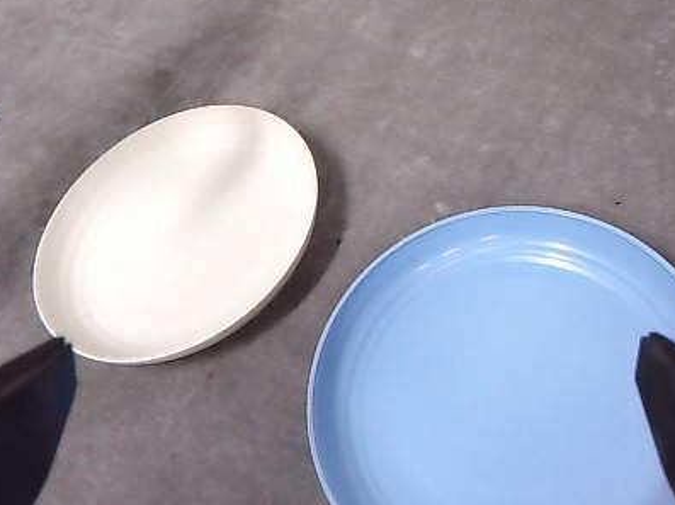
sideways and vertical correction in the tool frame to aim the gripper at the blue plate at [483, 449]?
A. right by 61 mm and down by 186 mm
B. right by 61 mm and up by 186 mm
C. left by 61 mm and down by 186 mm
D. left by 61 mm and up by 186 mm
A
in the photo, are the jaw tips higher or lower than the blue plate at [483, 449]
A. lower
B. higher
B
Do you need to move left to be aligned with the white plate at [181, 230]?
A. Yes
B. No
A
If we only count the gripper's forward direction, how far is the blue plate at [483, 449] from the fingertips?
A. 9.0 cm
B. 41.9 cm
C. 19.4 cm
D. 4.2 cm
C
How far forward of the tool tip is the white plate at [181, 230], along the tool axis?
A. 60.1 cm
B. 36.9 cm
B
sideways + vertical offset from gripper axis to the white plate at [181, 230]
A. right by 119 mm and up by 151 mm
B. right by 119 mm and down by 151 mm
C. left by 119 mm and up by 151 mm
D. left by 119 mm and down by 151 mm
D
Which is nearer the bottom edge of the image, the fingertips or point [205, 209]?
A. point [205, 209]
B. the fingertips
B
